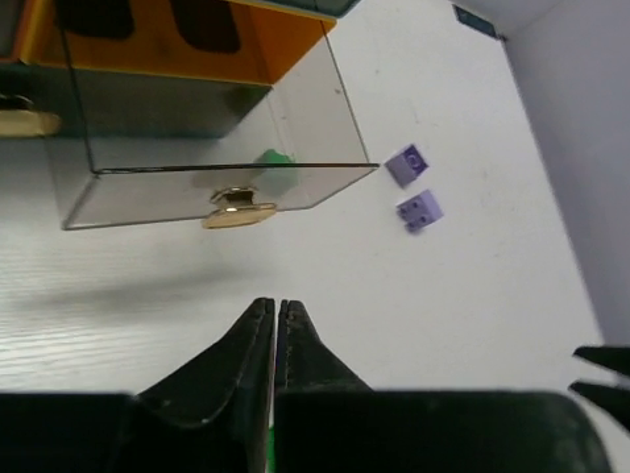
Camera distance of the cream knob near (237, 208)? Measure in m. 0.26
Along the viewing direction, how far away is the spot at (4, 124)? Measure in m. 0.28
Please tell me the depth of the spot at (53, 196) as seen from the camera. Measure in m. 0.33
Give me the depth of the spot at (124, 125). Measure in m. 0.35
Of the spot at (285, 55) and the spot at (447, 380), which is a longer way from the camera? spot at (447, 380)
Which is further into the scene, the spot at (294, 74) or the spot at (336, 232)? spot at (336, 232)
